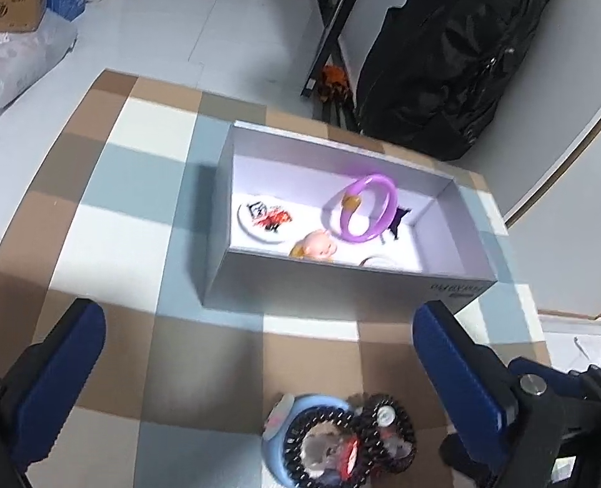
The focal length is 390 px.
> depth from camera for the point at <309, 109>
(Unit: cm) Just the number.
115.9
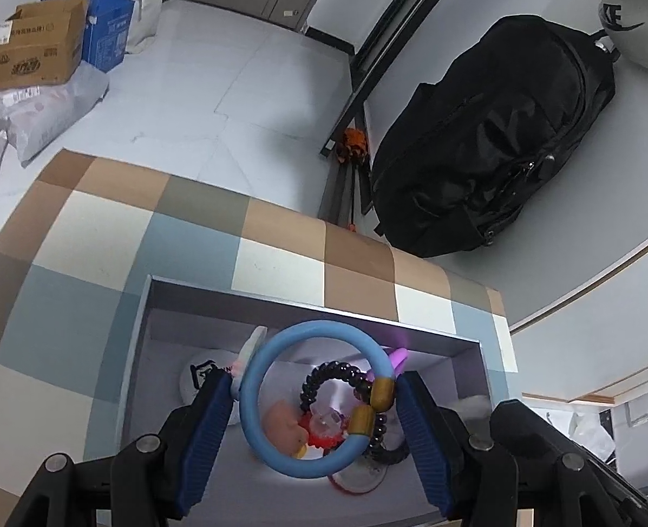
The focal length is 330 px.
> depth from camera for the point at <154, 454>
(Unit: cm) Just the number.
6.1
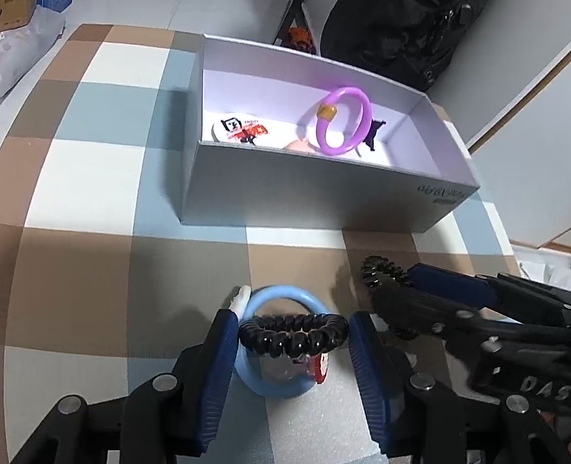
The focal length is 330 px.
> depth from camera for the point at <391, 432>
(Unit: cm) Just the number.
6.4
